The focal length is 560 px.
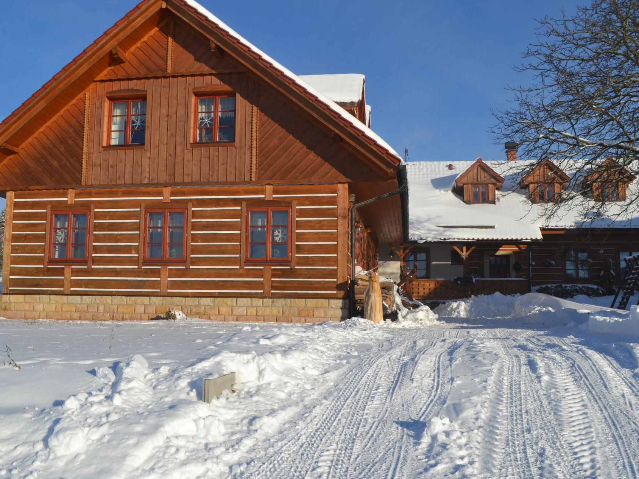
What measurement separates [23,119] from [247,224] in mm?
6099

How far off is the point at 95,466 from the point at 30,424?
2.70 ft

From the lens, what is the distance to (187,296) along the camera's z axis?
44.8ft

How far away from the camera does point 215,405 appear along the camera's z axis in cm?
537

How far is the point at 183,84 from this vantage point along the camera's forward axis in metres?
13.8

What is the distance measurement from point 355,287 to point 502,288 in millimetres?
12686

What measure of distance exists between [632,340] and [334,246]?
653cm

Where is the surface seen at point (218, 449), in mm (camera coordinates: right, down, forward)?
(-809, 1694, 4525)

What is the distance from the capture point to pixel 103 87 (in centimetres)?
1424

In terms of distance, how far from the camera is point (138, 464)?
4102 millimetres

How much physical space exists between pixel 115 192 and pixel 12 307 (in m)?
4.10

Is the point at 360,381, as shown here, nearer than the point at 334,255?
Yes

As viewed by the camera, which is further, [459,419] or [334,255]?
[334,255]

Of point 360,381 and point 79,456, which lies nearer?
point 79,456

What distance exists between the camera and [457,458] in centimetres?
429

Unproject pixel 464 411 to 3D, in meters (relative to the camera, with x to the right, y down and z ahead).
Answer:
(1.37, 1.62, 5.27)

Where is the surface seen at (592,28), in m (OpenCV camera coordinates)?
(5.95, -4.60, 11.95)

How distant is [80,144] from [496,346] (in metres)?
11.3

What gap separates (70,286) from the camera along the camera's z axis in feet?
47.0

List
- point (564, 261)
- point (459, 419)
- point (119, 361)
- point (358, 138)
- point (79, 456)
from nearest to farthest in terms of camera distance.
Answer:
1. point (79, 456)
2. point (459, 419)
3. point (119, 361)
4. point (358, 138)
5. point (564, 261)

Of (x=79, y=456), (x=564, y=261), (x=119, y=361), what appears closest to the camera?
(x=79, y=456)

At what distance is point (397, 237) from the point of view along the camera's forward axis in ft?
84.6

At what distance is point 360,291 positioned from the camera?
13025 mm
